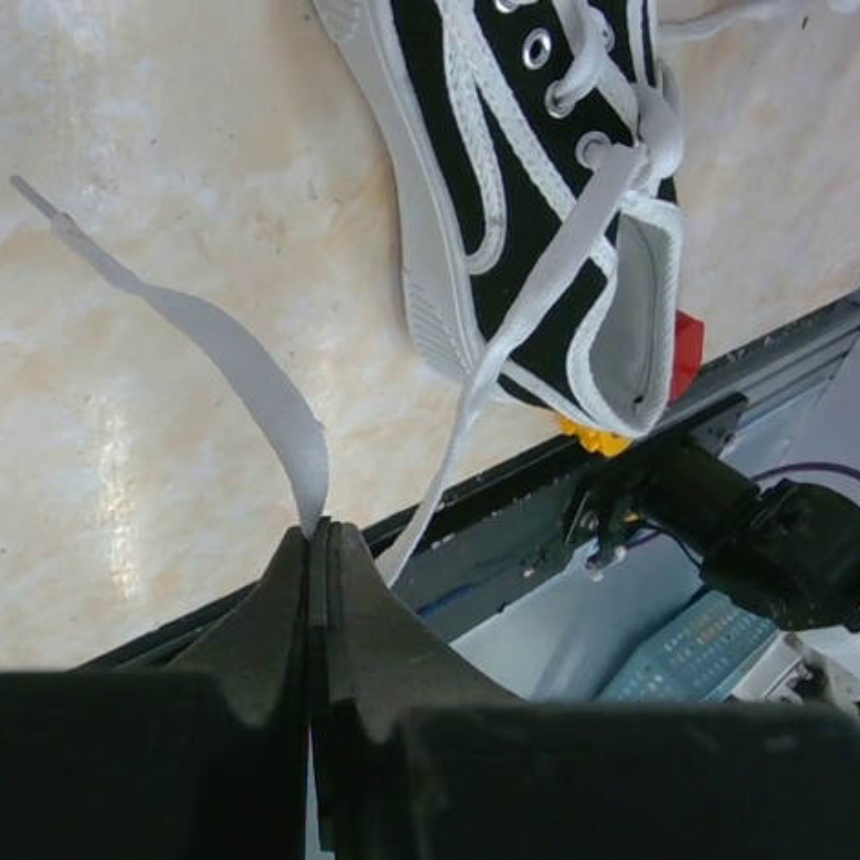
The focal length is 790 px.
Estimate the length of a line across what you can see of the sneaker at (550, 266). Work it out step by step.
True size ≈ 8.6 cm
Opposite edges: (404, 284), (680, 252)
Size in pixels = sqrt((680 - 404)^2 + (284 - 252)^2) = 278 px
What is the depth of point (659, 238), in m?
0.235
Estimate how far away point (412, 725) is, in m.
0.035
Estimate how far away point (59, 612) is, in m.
0.282
